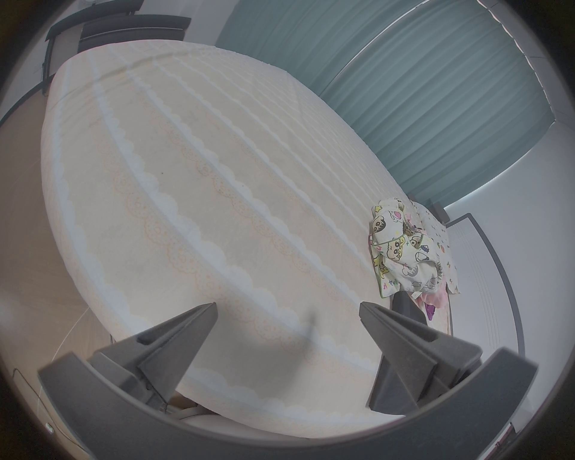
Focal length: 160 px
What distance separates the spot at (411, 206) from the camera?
Approximately 0.960 m

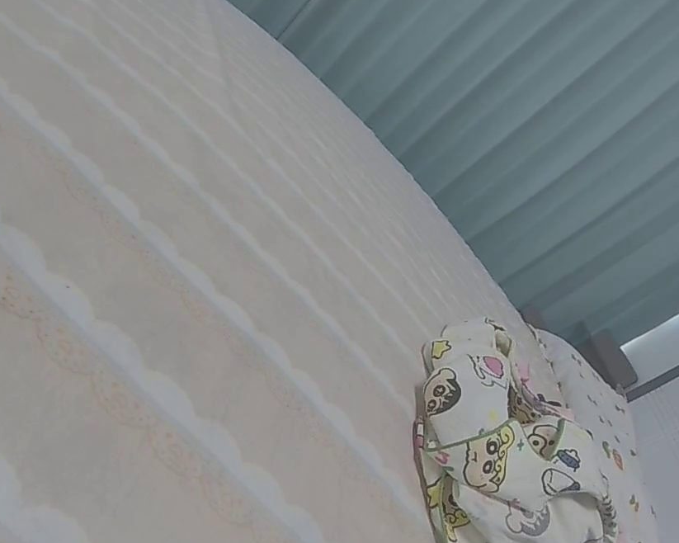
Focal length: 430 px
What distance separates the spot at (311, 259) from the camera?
Approximately 0.347 m

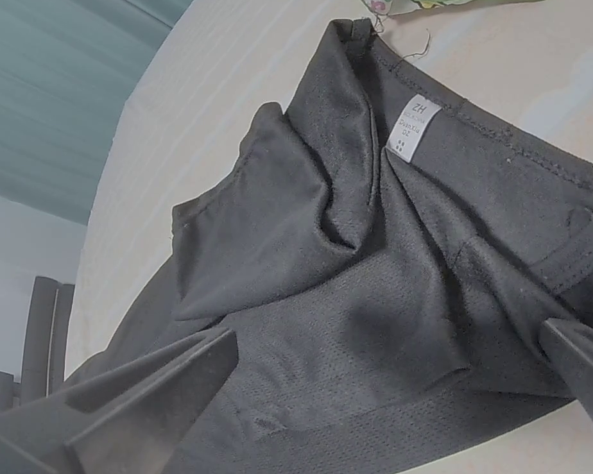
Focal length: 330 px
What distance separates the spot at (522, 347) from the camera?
Approximately 0.087 m

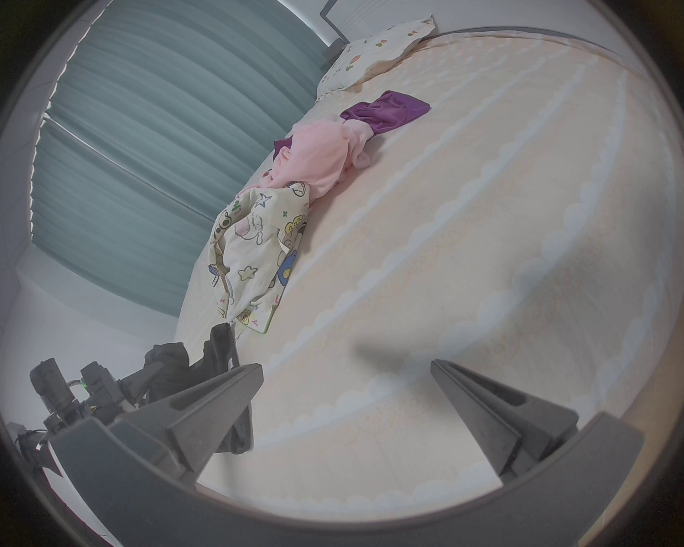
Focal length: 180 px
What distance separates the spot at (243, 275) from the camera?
Approximately 0.203 m

